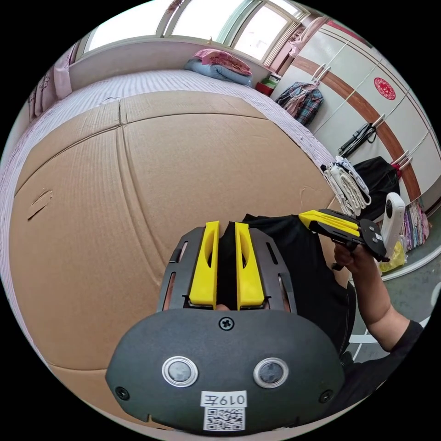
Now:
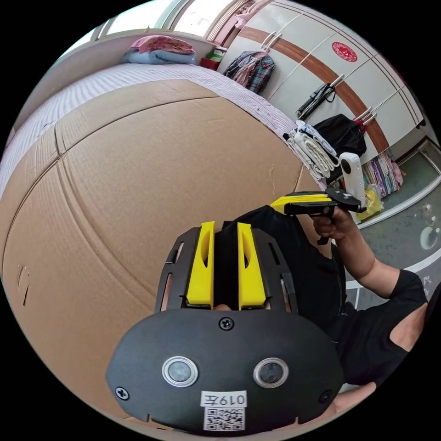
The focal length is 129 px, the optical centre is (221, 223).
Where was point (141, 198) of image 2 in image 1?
[182, 174]
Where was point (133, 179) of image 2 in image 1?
[180, 159]
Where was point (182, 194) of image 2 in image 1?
[217, 182]
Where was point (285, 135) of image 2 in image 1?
[322, 166]
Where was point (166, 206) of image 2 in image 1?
[200, 186]
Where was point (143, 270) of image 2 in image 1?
[161, 227]
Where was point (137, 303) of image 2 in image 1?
[140, 253]
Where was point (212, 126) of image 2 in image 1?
[256, 140]
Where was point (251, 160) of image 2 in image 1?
[285, 176]
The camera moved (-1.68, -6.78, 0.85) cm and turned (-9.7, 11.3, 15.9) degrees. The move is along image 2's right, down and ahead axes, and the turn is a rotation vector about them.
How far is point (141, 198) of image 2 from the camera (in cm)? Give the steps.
In image 1: (182, 174)
Lens distortion: too large to triangulate
Depth by eye ~ 21.5 cm
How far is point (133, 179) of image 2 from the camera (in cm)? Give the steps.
In image 1: (180, 159)
Lens distortion: too large to triangulate
Depth by eye ~ 21.7 cm
